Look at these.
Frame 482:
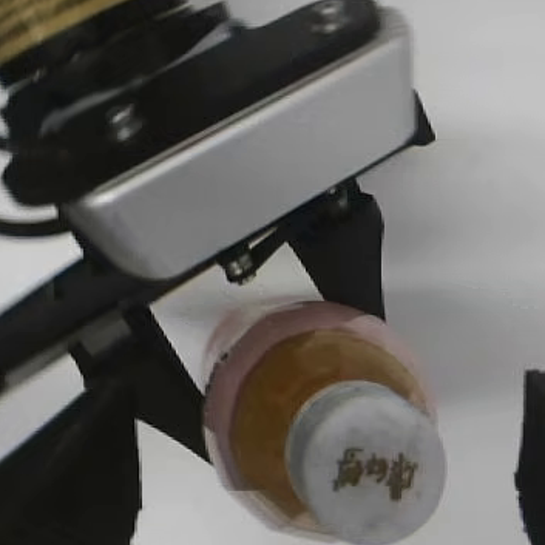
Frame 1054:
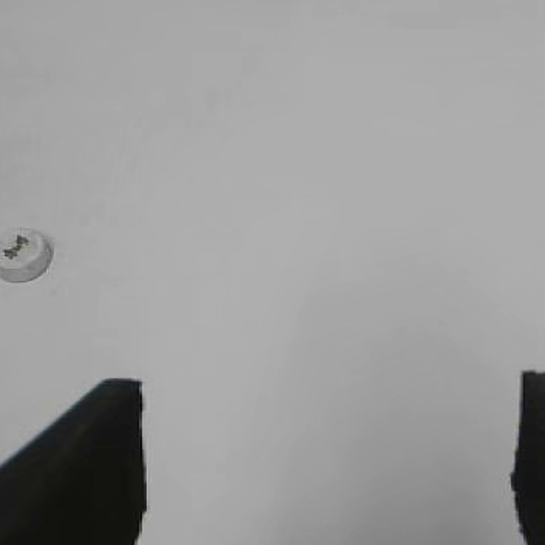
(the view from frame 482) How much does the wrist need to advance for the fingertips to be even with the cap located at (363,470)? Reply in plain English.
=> Counting only the direction the gripper points, the cap located at (363,470) is ahead of the jaw tips by 2.0 centimetres.
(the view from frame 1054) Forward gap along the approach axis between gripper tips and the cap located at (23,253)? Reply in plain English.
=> Only counting the approach direction, the cap located at (23,253) is forward of the fingertip plane by 29.1 centimetres.
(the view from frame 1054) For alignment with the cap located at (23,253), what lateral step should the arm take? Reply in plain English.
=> Seen from the wrist camera, the cap located at (23,253) is offset from the fingertips by 16.7 centimetres to the left.
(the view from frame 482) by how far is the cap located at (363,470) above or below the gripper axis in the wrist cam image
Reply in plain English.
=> In the eye-in-hand camera, the up/down gap between the gripper's aim and the cap located at (363,470) is 2.4 centimetres down.
